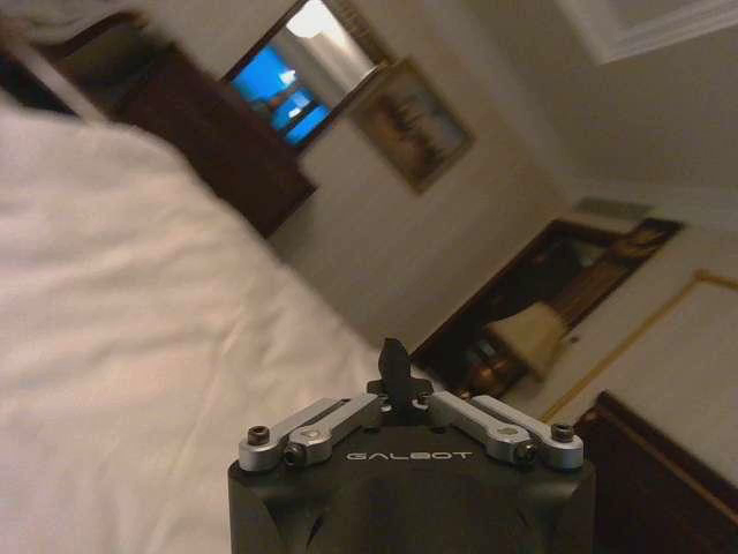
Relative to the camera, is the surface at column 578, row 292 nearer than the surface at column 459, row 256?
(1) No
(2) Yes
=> 2
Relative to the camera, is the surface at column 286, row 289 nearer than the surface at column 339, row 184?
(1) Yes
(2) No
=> 1
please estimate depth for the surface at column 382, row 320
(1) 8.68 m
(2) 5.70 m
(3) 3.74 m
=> 3
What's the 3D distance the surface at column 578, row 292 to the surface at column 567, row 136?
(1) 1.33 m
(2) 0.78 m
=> 1
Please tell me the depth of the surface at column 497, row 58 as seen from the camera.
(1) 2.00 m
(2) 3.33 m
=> 2
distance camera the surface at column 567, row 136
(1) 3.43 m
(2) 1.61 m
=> 1
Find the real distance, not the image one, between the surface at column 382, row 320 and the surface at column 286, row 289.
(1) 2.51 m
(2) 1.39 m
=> 1
